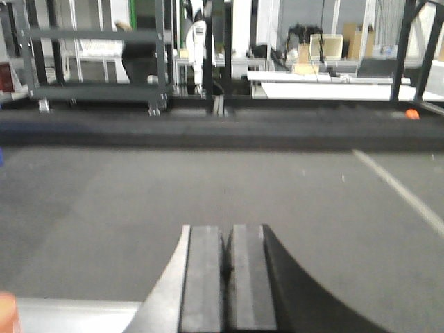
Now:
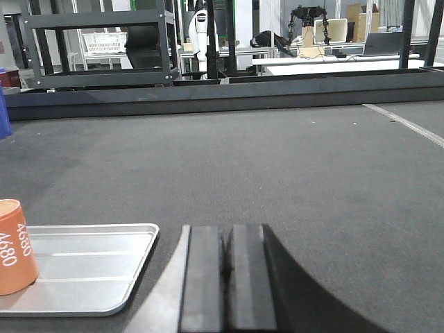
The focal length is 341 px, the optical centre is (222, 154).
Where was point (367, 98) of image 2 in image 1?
[357, 145]
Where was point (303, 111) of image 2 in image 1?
[294, 155]
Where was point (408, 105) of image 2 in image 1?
[396, 156]
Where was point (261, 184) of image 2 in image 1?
hidden
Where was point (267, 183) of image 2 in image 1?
hidden
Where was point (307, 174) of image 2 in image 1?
[295, 246]
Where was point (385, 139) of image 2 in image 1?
[371, 203]
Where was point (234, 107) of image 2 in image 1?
[227, 145]
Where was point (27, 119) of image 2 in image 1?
[19, 144]
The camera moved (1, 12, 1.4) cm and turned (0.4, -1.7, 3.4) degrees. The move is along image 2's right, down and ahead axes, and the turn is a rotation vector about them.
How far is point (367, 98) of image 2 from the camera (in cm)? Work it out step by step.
In image 1: (357, 145)
Lens distortion: small
Without the rotation = (357, 145) rotated by (-0.4, 1.7, -3.4) degrees = (368, 139)
Disparity in y = 139 - 98 = 41 px
Pixels from centre = 139 - 154 = -15 px
Depth = (focal length × move down - pixels from centre × move ahead) / disparity = (341 × 12 - (-15) × 1.4) / 41 = (4092 - (-21)) / 41 = 4113 / 41 = 100.3 cm
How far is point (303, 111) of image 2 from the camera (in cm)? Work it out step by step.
In image 1: (294, 155)
Lens distortion: small
Without the rotation = (294, 155) rotated by (-0.4, 1.7, -3.4) degrees = (305, 153)
Disparity in y = 153 - 111 = 42 px
Pixels from centre = 153 - 154 = -1 px
Depth = (focal length × move down - pixels from centre × move ahead) / disparity = (341 × 12 - (-1) × 1.4) / 42 = (4092 - (-1.4)) / 42 = 4093.4 / 42 = 97.5 cm
